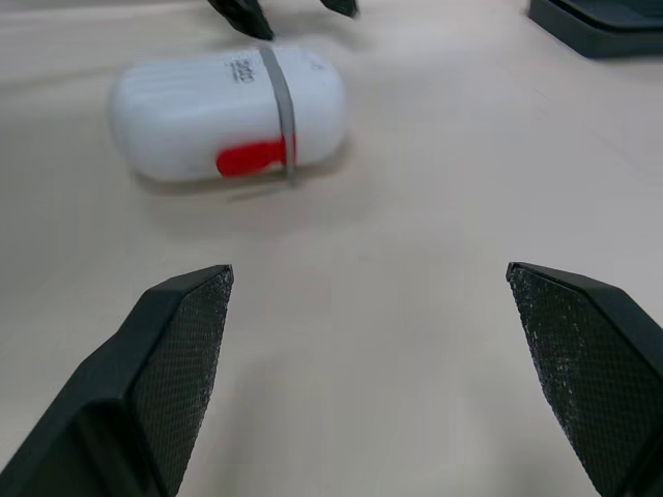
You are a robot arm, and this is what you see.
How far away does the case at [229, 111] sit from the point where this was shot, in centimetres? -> approximately 17.0 cm
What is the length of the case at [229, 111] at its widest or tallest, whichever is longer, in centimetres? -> approximately 10.5 cm
